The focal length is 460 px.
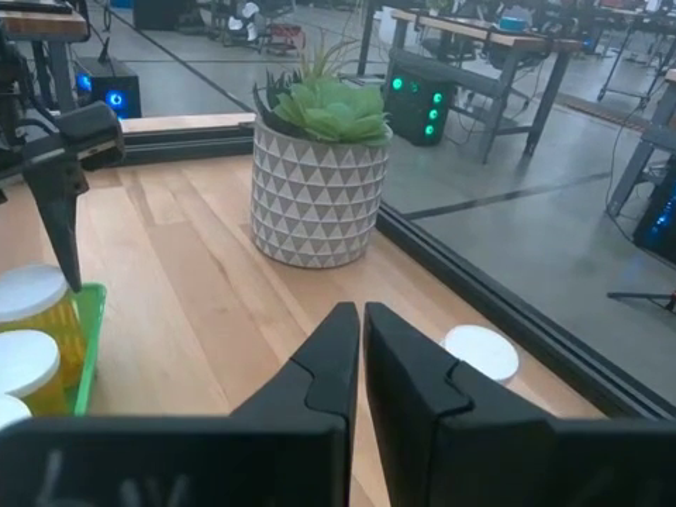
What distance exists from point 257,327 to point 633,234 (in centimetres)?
307.1

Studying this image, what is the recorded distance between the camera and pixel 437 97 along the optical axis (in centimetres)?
335.6

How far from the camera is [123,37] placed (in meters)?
4.555

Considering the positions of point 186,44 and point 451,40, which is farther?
point 186,44

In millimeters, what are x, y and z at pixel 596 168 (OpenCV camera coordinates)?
(2082, -689, 3759)

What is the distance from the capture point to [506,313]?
15.98 inches

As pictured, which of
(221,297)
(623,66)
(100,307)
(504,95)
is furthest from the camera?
(623,66)

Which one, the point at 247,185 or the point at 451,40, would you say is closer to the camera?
the point at 247,185

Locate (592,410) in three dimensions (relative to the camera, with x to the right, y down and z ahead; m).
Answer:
(0.188, 0.116, 0.345)

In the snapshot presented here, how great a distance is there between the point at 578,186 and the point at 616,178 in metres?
0.406

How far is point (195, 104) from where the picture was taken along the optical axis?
301.5 centimetres

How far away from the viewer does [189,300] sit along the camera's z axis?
1.256 feet

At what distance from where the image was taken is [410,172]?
3196 millimetres

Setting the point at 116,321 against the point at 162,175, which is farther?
the point at 162,175

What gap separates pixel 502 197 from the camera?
9.984 ft

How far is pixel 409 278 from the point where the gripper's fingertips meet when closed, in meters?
0.356

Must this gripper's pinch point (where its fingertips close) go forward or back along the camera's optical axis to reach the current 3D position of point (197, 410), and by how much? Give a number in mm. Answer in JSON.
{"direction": "forward", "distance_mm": 184}

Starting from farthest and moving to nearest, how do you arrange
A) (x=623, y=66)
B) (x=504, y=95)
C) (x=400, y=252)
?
1. (x=623, y=66)
2. (x=504, y=95)
3. (x=400, y=252)

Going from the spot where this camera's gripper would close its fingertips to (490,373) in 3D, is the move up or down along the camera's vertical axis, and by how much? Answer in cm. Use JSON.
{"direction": "down", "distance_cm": 5.2}

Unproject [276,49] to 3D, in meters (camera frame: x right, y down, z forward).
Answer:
(-0.598, -1.971, 4.381)

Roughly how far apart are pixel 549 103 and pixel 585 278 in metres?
2.057

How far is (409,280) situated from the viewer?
17.91 inches

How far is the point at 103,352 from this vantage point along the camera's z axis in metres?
0.321

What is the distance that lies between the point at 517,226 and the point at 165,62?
319.0cm

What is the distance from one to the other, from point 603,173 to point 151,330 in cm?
405.6

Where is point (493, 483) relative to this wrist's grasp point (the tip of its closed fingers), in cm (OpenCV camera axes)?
(1.0, 0.5, -6.3)

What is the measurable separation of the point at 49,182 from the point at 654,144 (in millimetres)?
3221
